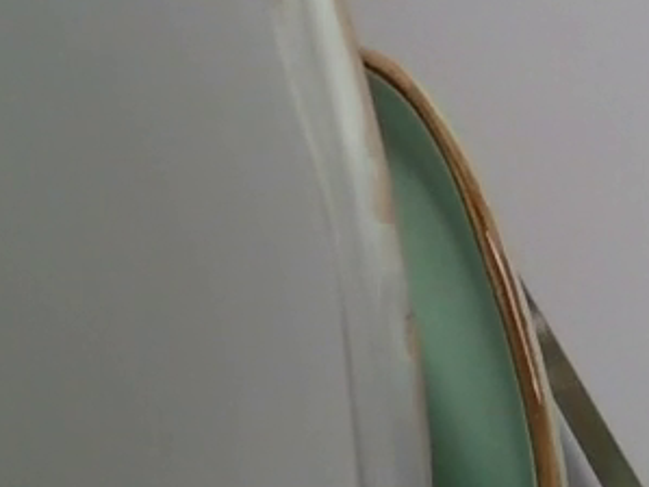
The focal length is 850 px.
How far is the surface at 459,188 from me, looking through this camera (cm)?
About 13.9cm.

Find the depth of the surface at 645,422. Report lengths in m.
Close to 0.367m.

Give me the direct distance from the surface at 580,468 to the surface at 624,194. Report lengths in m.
0.130m or so.

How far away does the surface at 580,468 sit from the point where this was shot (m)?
Somewhere near 0.388m.

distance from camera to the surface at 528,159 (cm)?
Estimated at 44.9cm.

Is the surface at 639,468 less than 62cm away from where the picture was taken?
Yes

